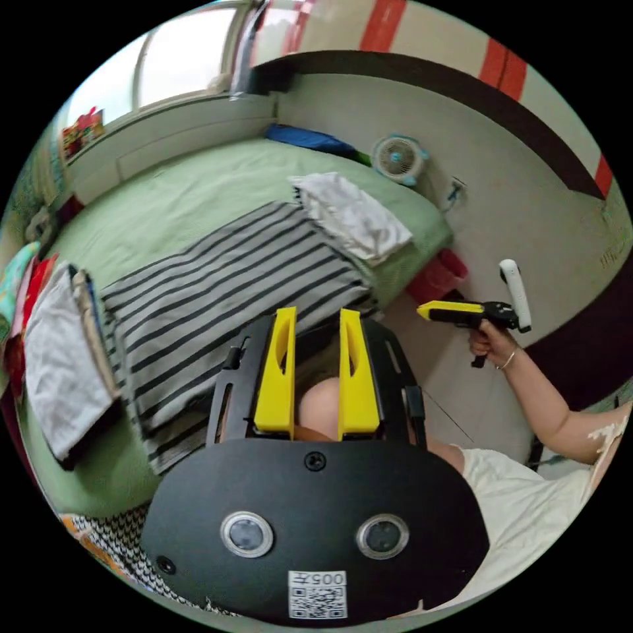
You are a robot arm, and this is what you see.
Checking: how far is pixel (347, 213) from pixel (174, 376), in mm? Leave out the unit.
453
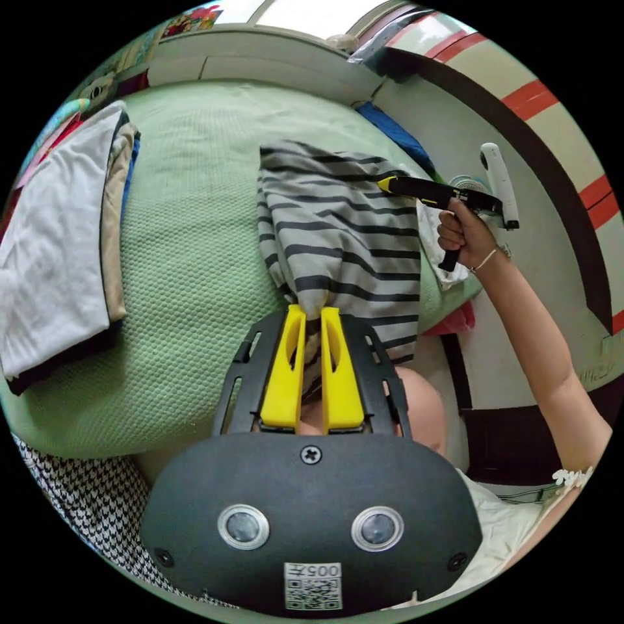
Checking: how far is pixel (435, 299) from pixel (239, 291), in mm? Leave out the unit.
359
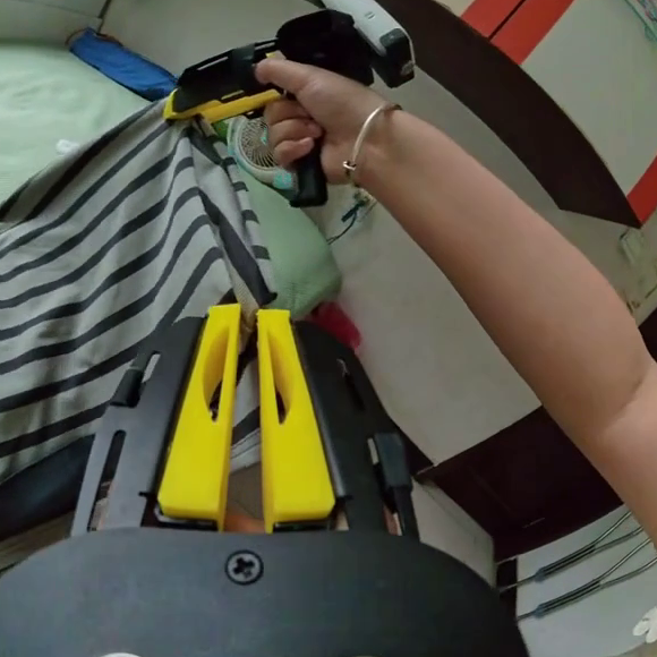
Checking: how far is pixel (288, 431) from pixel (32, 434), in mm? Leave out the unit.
228
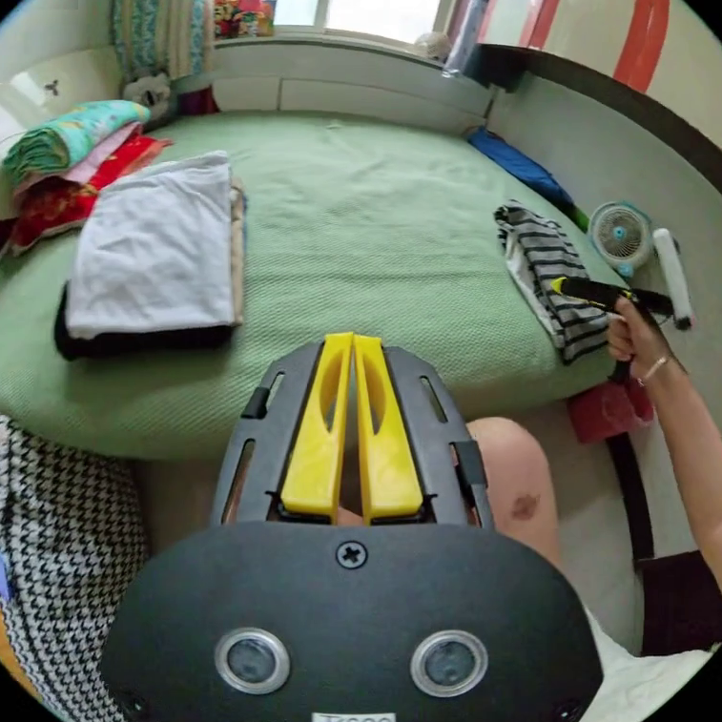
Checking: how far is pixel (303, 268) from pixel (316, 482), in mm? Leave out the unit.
372
